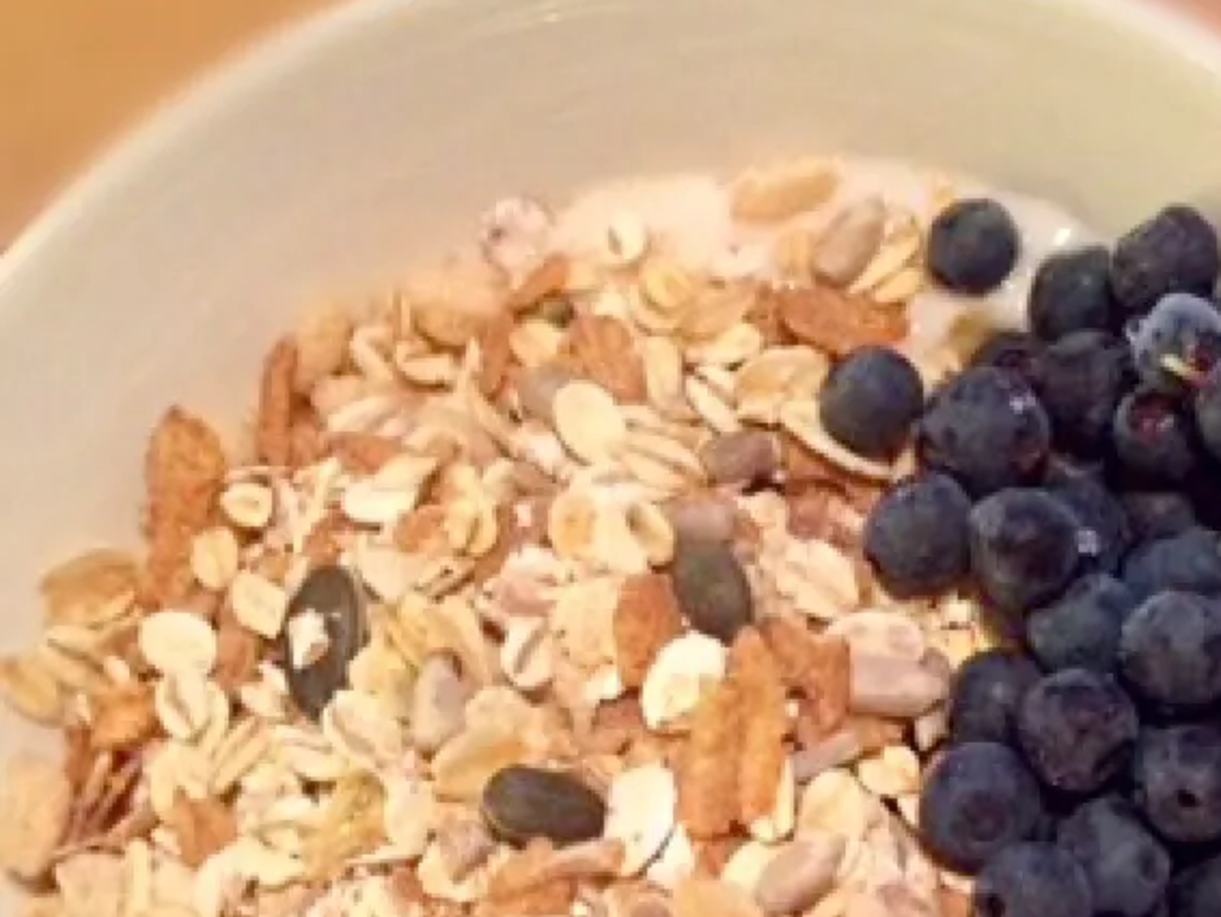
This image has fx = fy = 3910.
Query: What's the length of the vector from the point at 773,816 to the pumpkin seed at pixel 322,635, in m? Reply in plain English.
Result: Going straight from the point at 773,816 to the pumpkin seed at pixel 322,635 covers 0.044 m.
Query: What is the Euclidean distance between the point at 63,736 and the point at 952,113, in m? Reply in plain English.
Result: The actual distance between the point at 63,736 and the point at 952,113 is close to 0.099 m.
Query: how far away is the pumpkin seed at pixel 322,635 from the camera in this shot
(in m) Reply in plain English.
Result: In camera coordinates, the pumpkin seed at pixel 322,635 has a depth of 0.348 m.
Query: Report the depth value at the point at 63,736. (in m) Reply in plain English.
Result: The point at 63,736 appears at a camera distance of 0.356 m.
